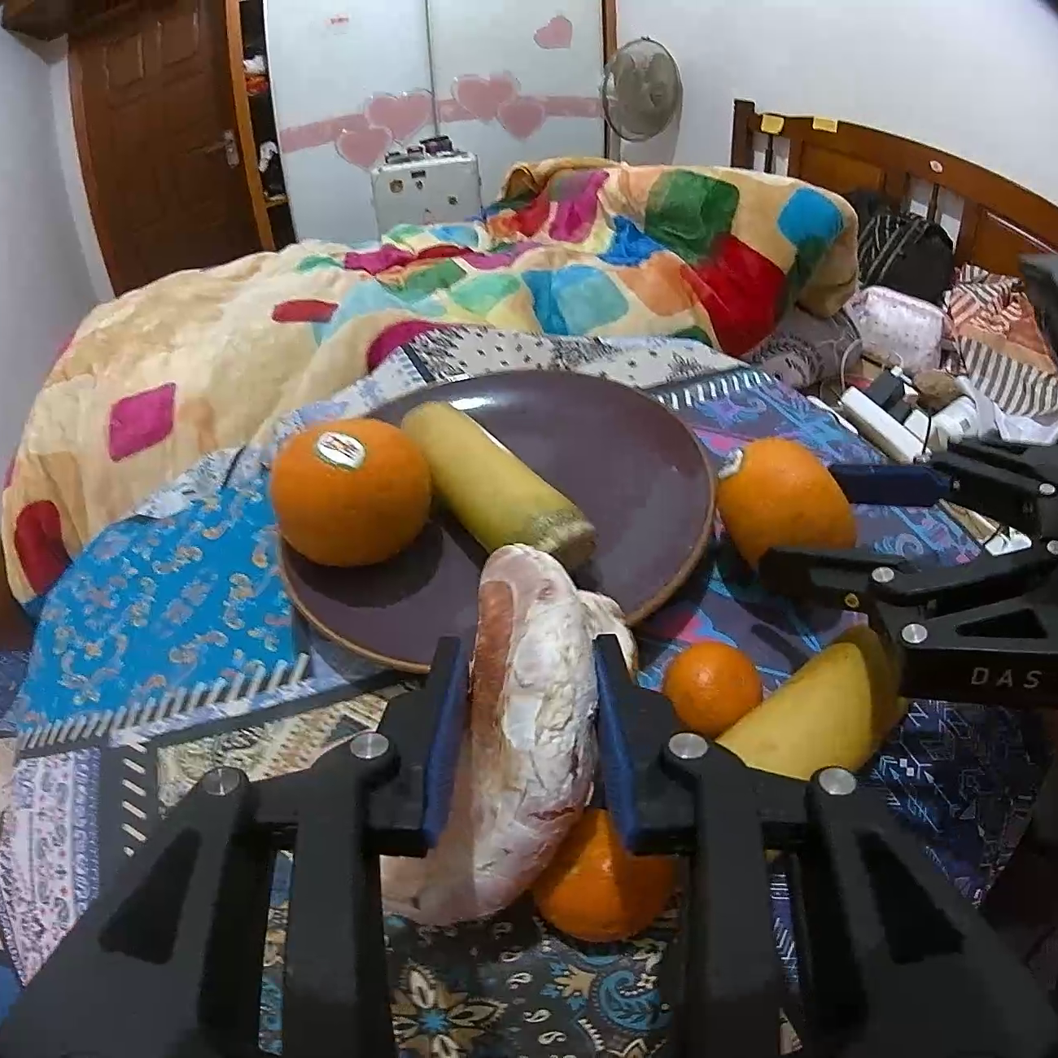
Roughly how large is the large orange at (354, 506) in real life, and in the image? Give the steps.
Actual size ≈ 5.5 cm
Opposite edges: (337, 421), (366, 564)
Size in the image = √((366 − 337)² + (564 − 421)²) = 146 px
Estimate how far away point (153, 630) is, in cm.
18.8
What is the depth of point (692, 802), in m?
0.07
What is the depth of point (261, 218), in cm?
140.5
